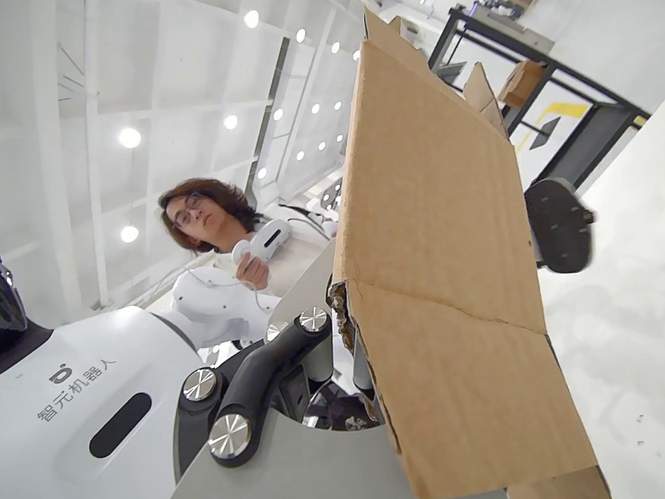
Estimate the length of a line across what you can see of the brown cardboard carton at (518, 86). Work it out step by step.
True size ≈ 17.3 cm
Edges: (508, 105), (533, 62)
Size in pixels = √((533 - 508)² + (105 - 62)²) = 50 px
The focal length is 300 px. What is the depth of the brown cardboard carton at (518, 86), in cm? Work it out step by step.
Distance from the camera = focal length · true size / size in pixels = 300 · 17.3 / 50 = 103.8 cm
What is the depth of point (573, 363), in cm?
32.0
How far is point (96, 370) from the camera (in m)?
0.31
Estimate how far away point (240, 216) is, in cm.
86.2
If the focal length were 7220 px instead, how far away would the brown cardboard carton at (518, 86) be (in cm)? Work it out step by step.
Distance from the camera = focal length · true size / size in pixels = 7220 · 17.3 / 50 = 2498.1 cm
